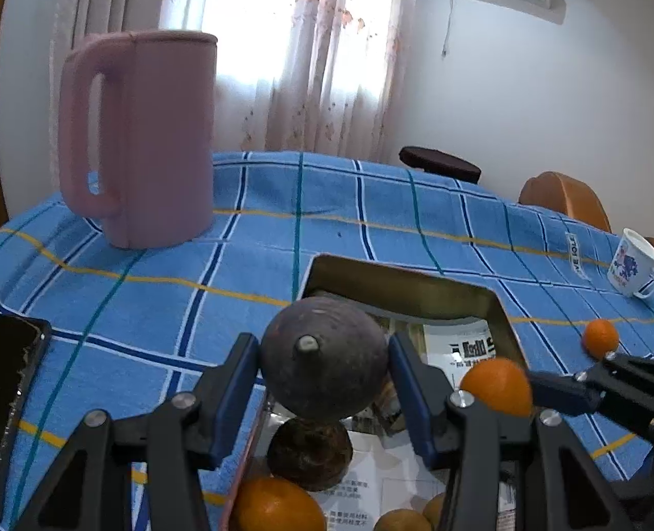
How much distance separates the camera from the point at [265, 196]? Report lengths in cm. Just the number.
39.0
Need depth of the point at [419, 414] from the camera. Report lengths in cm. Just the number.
7.7
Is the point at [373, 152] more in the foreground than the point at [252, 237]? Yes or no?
No
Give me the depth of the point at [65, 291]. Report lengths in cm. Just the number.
19.7
